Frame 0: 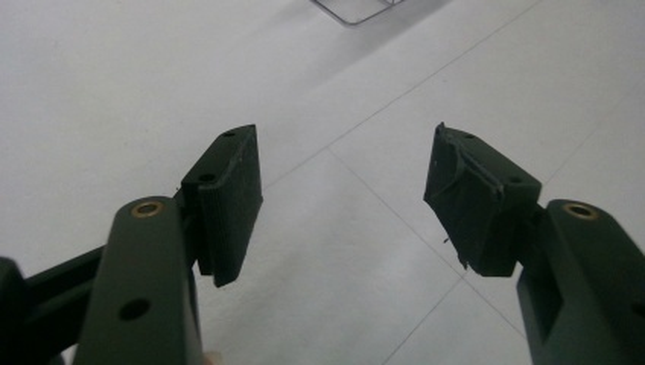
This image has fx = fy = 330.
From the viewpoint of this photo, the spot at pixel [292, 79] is 20.8 centimeters away.
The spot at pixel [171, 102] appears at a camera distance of 19.2 centimeters.
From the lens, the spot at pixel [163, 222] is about 7.2 centimeters away.
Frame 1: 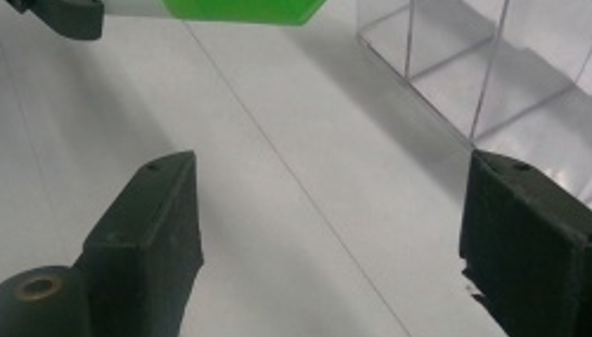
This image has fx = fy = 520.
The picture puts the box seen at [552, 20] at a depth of 13.7 centimeters.
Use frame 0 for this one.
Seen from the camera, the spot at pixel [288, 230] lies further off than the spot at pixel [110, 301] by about 10.3 centimeters.
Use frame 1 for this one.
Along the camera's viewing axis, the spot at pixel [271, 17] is 10.5 centimeters out.
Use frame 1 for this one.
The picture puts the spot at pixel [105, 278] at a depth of 6.7 centimeters.
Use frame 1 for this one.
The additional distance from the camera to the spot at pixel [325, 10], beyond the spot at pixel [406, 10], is 6.8 centimeters.
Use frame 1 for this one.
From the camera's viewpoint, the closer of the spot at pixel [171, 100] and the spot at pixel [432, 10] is the spot at pixel [432, 10].
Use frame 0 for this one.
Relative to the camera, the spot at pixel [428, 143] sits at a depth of 18.7 centimeters.
